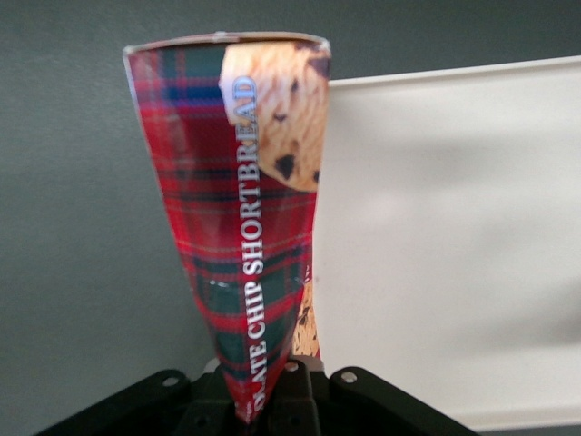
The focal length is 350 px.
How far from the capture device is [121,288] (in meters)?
0.247

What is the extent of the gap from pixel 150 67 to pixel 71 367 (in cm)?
27.8

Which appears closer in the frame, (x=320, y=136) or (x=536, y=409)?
(x=320, y=136)

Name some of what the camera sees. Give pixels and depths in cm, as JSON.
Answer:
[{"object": "red cookie box", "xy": [241, 228], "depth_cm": 8.4}]

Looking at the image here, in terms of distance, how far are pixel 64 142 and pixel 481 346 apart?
319 millimetres

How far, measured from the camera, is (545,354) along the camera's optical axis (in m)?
0.262

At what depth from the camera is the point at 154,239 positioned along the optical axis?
0.236 m

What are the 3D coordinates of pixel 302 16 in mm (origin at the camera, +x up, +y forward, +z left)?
(116, 197, -5)

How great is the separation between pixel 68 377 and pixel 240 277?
26.5cm

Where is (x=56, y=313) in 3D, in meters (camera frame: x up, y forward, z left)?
(-0.066, 0.253, 0.171)

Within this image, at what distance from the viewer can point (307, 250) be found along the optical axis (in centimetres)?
10.0

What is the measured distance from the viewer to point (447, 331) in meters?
0.256

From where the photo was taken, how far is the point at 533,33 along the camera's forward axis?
0.199 metres

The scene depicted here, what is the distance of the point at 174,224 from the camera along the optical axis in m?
0.088

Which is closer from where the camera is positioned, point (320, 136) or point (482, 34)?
point (320, 136)

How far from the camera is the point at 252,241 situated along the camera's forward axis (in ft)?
0.280

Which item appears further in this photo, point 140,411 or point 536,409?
point 536,409

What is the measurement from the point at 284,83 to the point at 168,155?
31 mm
